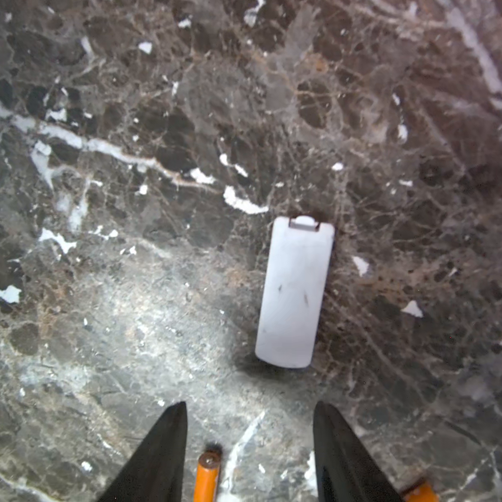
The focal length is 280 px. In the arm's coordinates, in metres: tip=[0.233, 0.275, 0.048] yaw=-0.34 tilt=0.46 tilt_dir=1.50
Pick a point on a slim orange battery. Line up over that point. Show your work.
Slim orange battery: pixel (208, 471)
Going straight down, the gripper lands at: (255, 373)
Gap right in the image ≈ -0.022 m
Gap up in the image ≈ -0.042 m
Image right, in the arm's axes = (cos(yaw), sin(yaw)) = (cos(-0.34), sin(-0.34)) = (0.943, -0.333)
Image up, in the arm's axes = (-sin(yaw), cos(yaw)) = (0.333, 0.943)
Move = gap right × image right + gap up × image up = -0.022 × (0.943, -0.333) + (-0.042) × (0.333, 0.943) = (-0.035, -0.032) m
Target = tip + move = (0.233, 0.275) + (-0.035, -0.032) = (0.198, 0.243) m
Length of the move = √((-0.035)² + (-0.032)²) = 0.047 m
Lined up before moving (within 0.02 m)? 0.047 ≥ 0.02, so no
